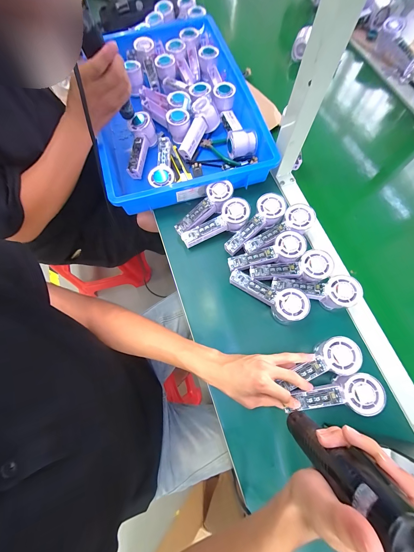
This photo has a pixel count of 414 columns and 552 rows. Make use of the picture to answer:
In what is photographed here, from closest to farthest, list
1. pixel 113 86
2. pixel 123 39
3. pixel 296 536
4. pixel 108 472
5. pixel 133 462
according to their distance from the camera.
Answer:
1. pixel 296 536
2. pixel 108 472
3. pixel 133 462
4. pixel 113 86
5. pixel 123 39

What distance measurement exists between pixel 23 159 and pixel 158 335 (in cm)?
44.5

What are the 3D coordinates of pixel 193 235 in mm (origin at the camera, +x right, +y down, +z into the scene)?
(-27, -84, 472)

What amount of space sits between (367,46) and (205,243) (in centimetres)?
90.3

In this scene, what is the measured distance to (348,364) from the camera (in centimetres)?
36.5

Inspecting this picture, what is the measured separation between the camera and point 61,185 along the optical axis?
1.571ft

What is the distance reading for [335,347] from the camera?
0.374 m

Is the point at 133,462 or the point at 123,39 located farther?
the point at 123,39

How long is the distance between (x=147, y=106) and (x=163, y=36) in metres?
0.285

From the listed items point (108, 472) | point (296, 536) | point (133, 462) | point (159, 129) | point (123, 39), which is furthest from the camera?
point (123, 39)

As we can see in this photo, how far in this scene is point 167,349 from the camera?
38.9 cm

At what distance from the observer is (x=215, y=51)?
0.635 metres

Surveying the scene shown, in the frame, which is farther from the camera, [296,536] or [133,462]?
[133,462]

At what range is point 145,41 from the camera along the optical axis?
64.6cm

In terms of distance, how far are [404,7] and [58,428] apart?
1238 millimetres

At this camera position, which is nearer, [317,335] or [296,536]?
[296,536]

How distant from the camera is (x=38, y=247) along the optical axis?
25.91 inches

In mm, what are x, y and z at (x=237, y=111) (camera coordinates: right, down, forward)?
(81, -438, 610)

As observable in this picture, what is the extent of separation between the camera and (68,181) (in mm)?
484

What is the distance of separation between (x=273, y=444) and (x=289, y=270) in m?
0.299

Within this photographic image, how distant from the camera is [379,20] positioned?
0.709 meters

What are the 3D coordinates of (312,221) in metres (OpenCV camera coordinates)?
(0.209, -0.108, 0.452)

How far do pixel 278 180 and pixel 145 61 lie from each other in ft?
1.793
